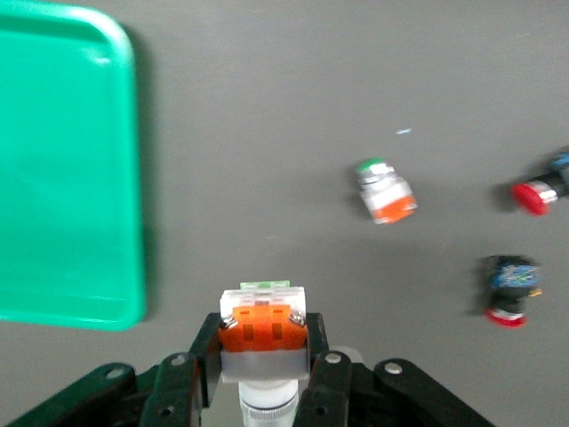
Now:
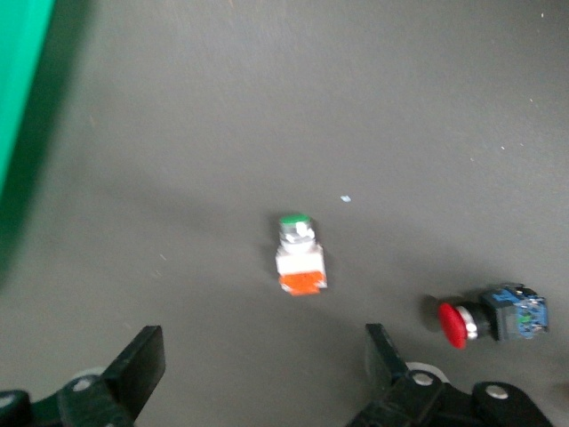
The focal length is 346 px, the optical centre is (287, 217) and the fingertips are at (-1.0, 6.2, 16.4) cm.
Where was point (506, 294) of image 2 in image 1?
[565, 158]
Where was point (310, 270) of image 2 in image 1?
[400, 197]
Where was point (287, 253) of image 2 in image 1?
[376, 191]
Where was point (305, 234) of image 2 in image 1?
[386, 171]
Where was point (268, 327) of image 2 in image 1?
[377, 260]
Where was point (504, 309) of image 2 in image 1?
[567, 169]
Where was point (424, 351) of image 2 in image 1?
[510, 230]
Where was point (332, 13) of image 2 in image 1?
out of view
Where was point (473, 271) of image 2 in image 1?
[530, 149]
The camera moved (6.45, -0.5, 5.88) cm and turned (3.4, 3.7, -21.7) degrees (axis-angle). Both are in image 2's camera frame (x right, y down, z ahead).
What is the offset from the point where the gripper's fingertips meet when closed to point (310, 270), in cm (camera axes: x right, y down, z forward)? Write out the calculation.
Match in image 1: (400, 197)
Lens distortion: small
Without the rotation = (400, 197) rotated by (-3.4, -3.7, 21.7) degrees = (372, 256)
Shift in x = 372 − 310 = 62 px
Pixels from centre = 372 − 287 = 85 px
Depth = (focal length × move right − pixels from centre × move ahead) ÷ shift = (346 × 6.45 − 85 × 5.88) ÷ 62 = (2231.7 − 499.8) ÷ 62 = 1731.9 ÷ 62 = 27.9 cm
Right of the camera = (x − centre x) × depth ÷ focal length = (310 − 287) × 27.9 ÷ 346 = 1.9 cm
Down from the camera = (y − centre y) × depth ÷ focal length = (270 − 217) × 27.9 ÷ 346 = 4.3 cm
Offset = (right, down, depth) − fingertips = (1.9, 4.3, 27.9) − (-1.0, 6.2, 16.4) = (2.9, -1.9, 11.5) cm
If I closed now, would that point be between the fingertips? no
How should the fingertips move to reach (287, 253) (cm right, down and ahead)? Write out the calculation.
Match in image 1: (376, 191)
Lens distortion: small
Without the rotation = (376, 191) rotated by (-3.4, -3.7, 21.7) degrees = (352, 241)
Shift in x = 352 − 287 = 65 px
Pixels from centre = 352 − 287 = 65 px
Depth = (focal length × move right − pixels from centre × move ahead) ÷ shift = (346 × 6.45 − 65 × 5.88) ÷ 65 = (2231.7 − 382.2) ÷ 65 = 1849.5 ÷ 65 = 28.5 cm
Right of the camera = (x − centre x) × depth ÷ focal length = (287 − 287) × 28.5 ÷ 346 = 0.0 cm
Down from the camera = (y − centre y) × depth ÷ focal length = (253 − 217) × 28.5 ÷ 346 = 3.0 cm
Offset = (right, down, depth) − fingertips = (0.0, 3.0, 28.5) − (-1.0, 6.2, 16.4) = (1.0, -3.2, 12.1) cm
If I closed now, would that point be between the fingertips? no
